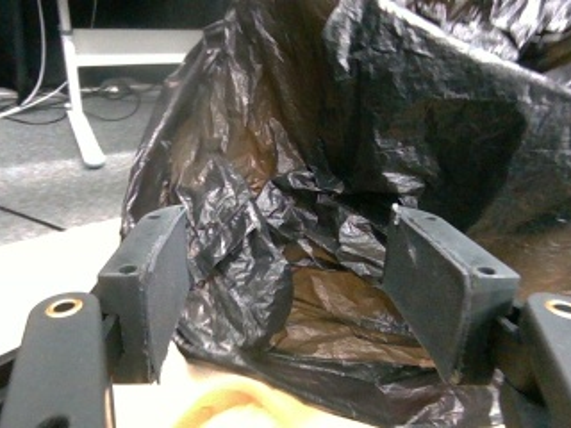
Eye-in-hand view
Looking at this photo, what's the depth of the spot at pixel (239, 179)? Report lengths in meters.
0.135 m
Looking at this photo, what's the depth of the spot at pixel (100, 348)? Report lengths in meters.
0.055 m
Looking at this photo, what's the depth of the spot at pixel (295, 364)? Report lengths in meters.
0.127 m
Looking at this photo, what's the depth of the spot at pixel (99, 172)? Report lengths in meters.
1.416 m
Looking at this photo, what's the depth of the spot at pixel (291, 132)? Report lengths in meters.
0.147 m
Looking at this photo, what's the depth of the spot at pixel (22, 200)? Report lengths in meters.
1.219 m
